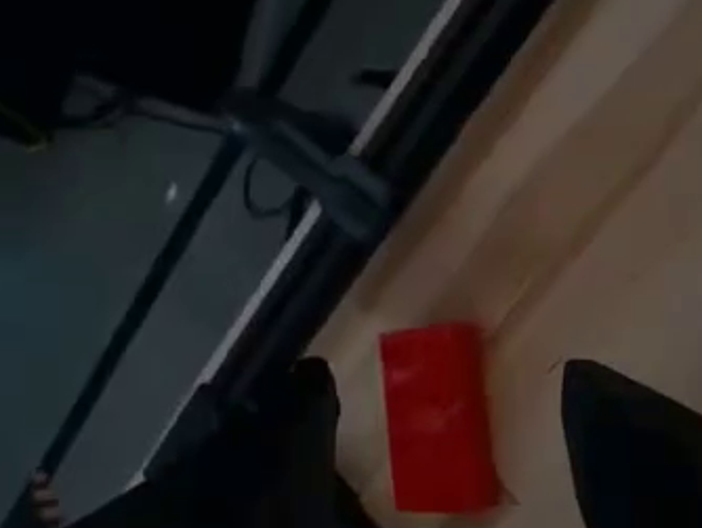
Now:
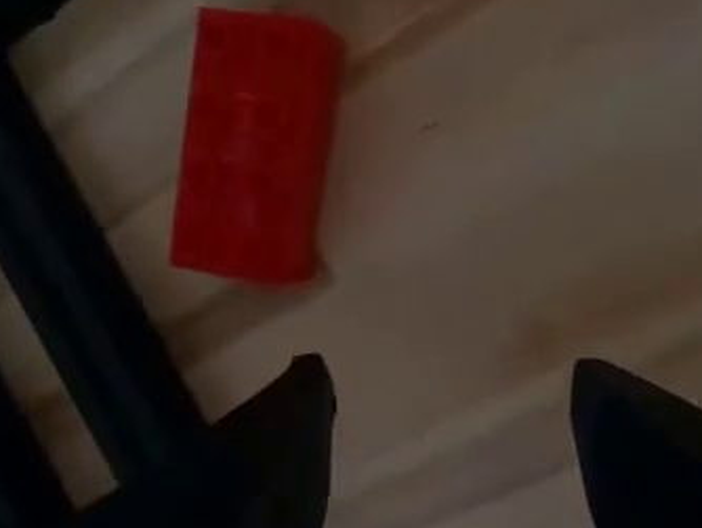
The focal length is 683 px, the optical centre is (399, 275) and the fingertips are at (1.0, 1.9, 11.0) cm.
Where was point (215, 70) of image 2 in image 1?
[395, 373]
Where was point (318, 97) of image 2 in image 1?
[466, 371]
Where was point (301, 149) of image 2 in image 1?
[462, 410]
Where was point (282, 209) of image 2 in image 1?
[460, 456]
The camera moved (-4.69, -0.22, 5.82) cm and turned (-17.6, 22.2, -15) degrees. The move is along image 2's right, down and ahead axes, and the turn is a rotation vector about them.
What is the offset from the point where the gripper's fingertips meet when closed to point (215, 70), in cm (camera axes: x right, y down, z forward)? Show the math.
Same point in image 1: (395, 373)
Lens distortion: small
With the camera's turn undone = (395, 373) rotated by (17.6, -22.2, 15) degrees = (117, 118)
Shift in x = 117 − 215 = -98 px
Pixels from centre = 117 − 399 = -282 px
Depth = (focal length × move right − pixels from centre × move ahead) ÷ shift = (683 × (-4.69) − (-282) × 5.82) ÷ (-98) = (-3203.27 − (-1641.24)) ÷ (-98) = -1562.03 ÷ (-98) = 15.9 cm
Right of the camera = (x − centre x) × depth ÷ focal length = (215 − 399) × 15.9 ÷ 683 = -4.3 cm
Down from the camera = (y − centre y) × depth ÷ focal length = (70 − 275) × 15.9 ÷ 683 = -4.8 cm
From the fingertips = (right, down, depth) − fingertips = (-4.3, -4.8, 15.9) − (1.0, 1.9, 11.0) = (-5.3, -6.7, 4.9) cm
Would closing now pinch that exact spot? no
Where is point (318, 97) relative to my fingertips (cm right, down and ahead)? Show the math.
Same point in image 1: (466, 371)
Lens distortion: small
With the camera's turn undone = (466, 371) rotated by (17.6, -22.2, 15) degrees = (196, 137)
Shift in x = 196 − 318 = -122 px
Pixels from centre = 196 − 399 = -203 px
Depth = (focal length × move right − pixels from centre × move ahead) ÷ shift = (683 × (-4.69) − (-203) × 5.82) ÷ (-122) = (-3203.27 − (-1181.46)) ÷ (-122) = -2021.81 ÷ (-122) = 16.6 cm
Right of the camera = (x − centre x) × depth ÷ focal length = (318 − 399) × 16.6 ÷ 683 = -2.0 cm
Down from the camera = (y − centre y) × depth ÷ focal length = (97 − 275) × 16.6 ÷ 683 = -4.3 cm
From the fingertips = (right, down, depth) − fingertips = (-2.0, -4.3, 16.6) − (1.0, 1.9, 11.0) = (-3.0, -6.2, 5.6) cm
Would closing now pinch that exact spot? no
